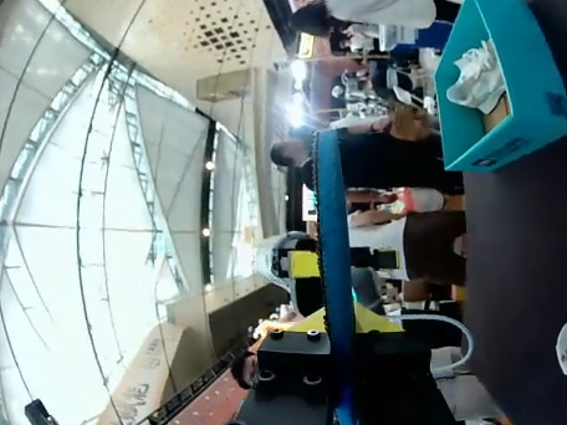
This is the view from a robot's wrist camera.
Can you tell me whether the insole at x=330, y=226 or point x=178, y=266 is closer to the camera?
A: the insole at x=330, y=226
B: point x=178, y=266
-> A
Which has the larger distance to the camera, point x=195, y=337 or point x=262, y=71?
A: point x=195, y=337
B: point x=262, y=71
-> B
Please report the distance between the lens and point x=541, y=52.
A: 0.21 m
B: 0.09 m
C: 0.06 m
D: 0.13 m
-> A
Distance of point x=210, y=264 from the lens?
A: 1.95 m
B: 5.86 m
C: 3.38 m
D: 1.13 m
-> B
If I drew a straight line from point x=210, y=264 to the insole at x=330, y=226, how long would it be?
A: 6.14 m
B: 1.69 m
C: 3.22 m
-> A
